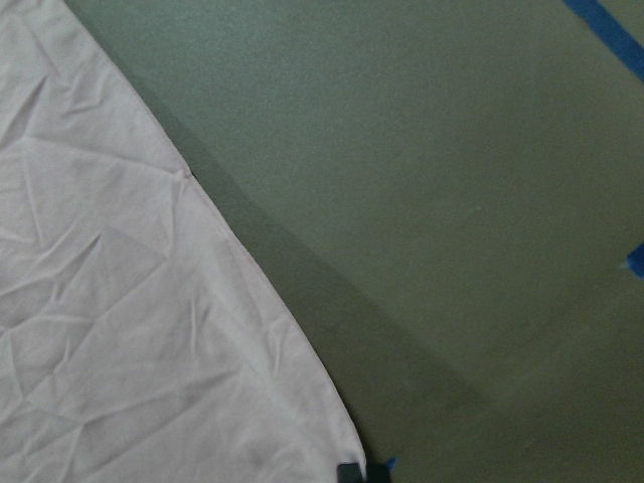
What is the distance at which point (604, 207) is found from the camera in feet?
0.60

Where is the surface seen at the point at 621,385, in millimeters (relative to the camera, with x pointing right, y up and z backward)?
(114, -56, -177)

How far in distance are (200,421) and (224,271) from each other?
0.06 meters

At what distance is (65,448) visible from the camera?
0.624 feet

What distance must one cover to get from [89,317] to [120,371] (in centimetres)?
2.6

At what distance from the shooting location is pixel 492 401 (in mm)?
180

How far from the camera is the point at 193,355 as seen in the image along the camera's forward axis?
0.621ft

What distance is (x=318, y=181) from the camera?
193mm

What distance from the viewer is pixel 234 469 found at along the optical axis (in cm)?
18.4

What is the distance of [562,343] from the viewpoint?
18.0 cm

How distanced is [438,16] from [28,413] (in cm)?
23.8

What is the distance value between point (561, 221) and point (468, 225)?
0.120ft

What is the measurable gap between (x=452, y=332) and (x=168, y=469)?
12.6 centimetres

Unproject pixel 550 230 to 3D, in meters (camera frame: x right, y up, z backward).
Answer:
(0.090, 0.004, -0.184)

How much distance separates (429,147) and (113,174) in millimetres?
134

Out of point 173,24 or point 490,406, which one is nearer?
point 490,406

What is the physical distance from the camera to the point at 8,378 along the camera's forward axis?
0.634 ft

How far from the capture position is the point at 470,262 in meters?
0.19

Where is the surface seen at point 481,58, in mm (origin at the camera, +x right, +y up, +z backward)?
(65, 75, -192)

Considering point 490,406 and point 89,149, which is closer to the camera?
point 490,406

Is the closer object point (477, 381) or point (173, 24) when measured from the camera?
point (477, 381)
